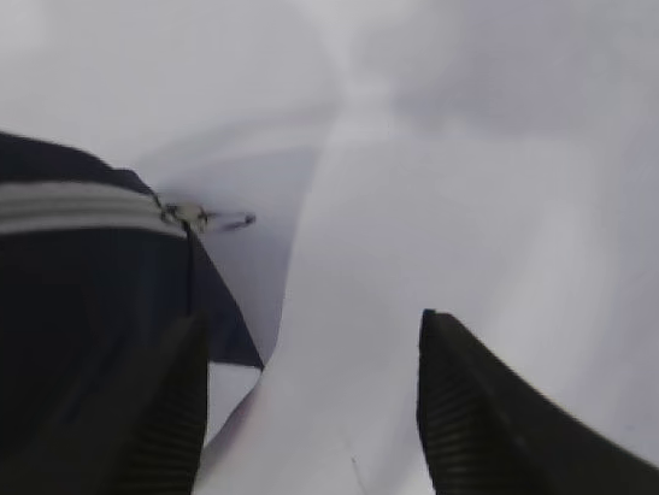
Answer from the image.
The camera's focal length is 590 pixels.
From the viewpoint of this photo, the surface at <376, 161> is 316 mm away.
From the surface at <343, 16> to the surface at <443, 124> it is 90 mm.
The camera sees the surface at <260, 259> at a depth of 316 mm.
